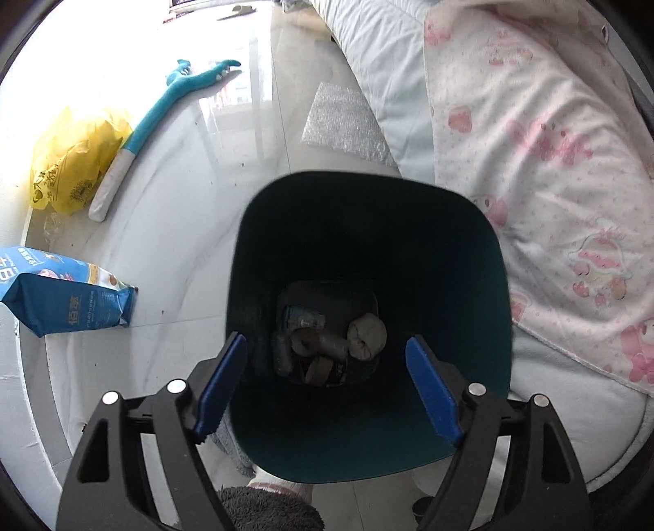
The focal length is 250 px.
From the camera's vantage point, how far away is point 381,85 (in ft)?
0.975

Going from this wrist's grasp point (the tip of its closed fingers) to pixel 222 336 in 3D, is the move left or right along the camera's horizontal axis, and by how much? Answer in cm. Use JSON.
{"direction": "left", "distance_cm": 17.6}

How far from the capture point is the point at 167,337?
0.377 meters

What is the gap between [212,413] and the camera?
0.068m

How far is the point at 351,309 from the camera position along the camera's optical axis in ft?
1.380

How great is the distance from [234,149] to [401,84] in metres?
0.391

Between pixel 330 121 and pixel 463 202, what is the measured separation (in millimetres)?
493

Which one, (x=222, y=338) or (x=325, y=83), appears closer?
(x=222, y=338)

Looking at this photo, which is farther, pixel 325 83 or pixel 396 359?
pixel 325 83

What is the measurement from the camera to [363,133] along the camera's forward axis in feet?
1.831

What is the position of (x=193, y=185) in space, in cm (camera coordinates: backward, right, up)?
(-45.9, -27.7, 18.1)

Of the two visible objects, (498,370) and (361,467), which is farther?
(498,370)

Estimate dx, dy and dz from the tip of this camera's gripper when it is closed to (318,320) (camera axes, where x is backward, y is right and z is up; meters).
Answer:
(-0.272, -0.010, -0.046)

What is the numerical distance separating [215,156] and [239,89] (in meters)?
0.277

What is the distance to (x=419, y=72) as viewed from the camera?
21.4 cm

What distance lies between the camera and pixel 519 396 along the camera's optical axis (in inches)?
5.56

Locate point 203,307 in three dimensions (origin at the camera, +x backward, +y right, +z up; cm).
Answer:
(-40.4, -21.4, -6.5)

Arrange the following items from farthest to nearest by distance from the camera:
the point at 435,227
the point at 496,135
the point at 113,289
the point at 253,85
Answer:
the point at 253,85 → the point at 113,289 → the point at 435,227 → the point at 496,135

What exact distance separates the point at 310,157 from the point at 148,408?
0.546 m

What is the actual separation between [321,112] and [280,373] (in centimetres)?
60.5

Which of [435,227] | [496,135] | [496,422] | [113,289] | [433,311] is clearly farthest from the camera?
[113,289]

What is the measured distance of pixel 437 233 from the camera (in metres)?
0.231

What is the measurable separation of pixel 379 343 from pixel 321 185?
0.975ft

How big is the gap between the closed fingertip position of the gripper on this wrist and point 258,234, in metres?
0.098

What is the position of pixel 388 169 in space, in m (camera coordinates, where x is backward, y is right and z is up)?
(-0.538, 0.147, 0.236)

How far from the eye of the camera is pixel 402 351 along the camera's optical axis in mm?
368

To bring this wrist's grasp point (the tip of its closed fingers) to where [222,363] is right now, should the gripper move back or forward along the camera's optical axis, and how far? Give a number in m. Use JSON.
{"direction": "back", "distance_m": 0.045}
